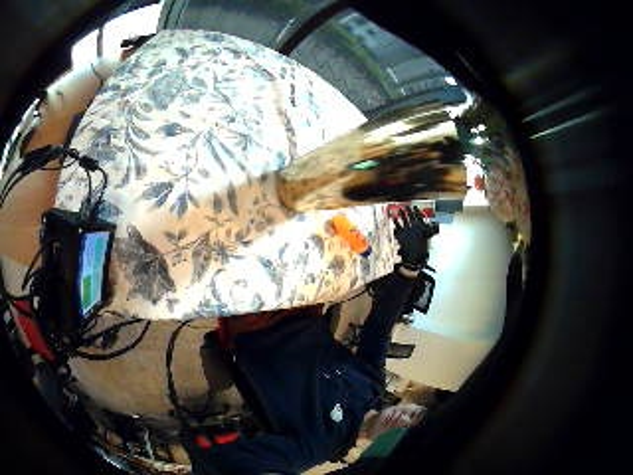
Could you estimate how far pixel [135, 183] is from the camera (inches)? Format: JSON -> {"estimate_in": 6.4}
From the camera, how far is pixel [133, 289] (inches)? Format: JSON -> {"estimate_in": 7.0}
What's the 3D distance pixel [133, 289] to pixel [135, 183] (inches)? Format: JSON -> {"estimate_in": 6.3}
